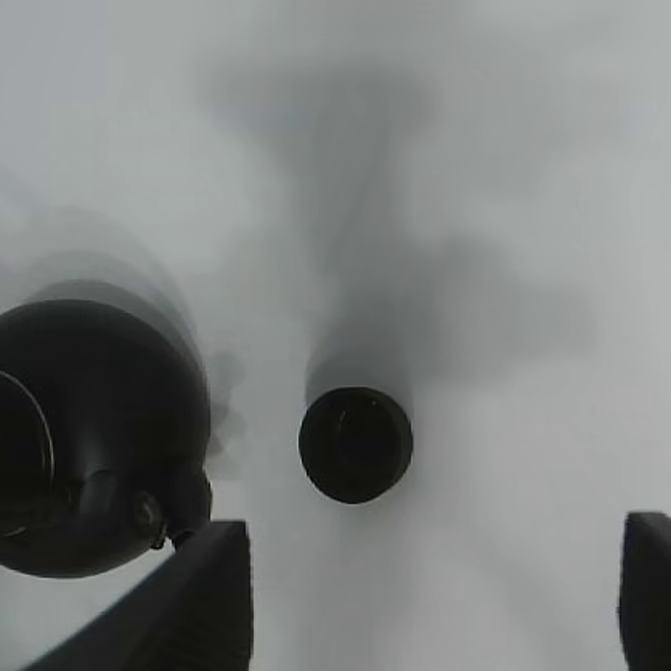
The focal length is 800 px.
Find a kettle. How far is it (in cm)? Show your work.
Position in the image: (65, 416)
Edges: (56, 300), (56, 577)
Apparent size = 577 − 300 = 277 px
Actual size ≈ 12.1 cm
Distance from the camera = focal length × actual size ÷ apparent size = 800 × 12.1 ÷ 277 = 34.9 cm
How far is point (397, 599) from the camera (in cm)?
38.4
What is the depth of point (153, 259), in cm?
42.3
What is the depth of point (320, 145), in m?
0.386
